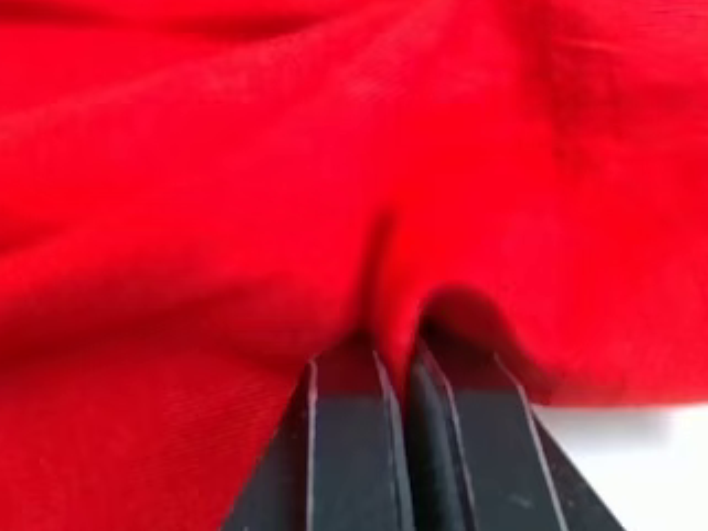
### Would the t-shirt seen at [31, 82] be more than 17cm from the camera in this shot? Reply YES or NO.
NO

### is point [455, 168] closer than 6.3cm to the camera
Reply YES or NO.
NO

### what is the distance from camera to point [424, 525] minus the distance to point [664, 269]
-2.5cm

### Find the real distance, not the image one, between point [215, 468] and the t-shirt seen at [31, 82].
4.9cm

